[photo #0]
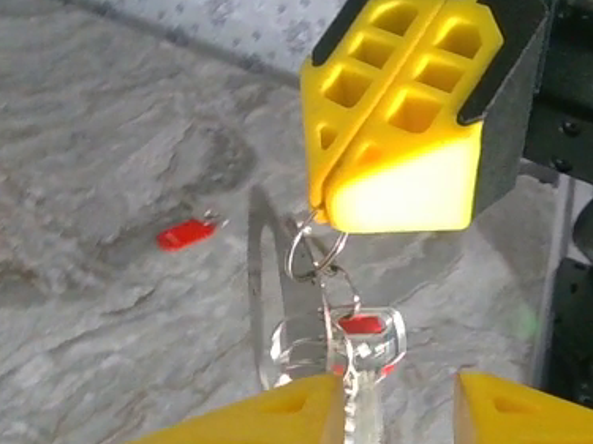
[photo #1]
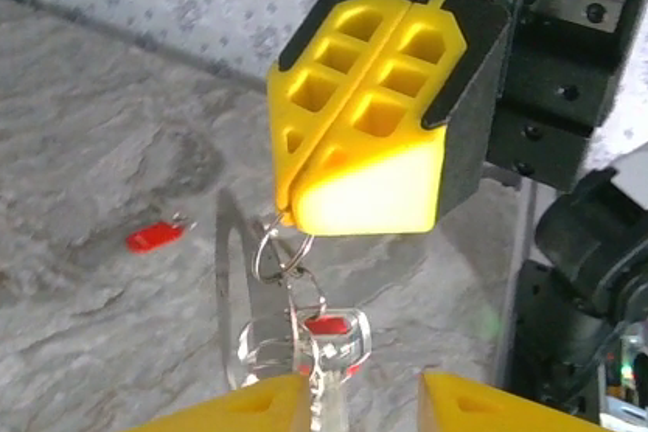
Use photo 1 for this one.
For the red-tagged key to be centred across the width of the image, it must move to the right.
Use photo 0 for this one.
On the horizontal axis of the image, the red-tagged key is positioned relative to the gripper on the left.
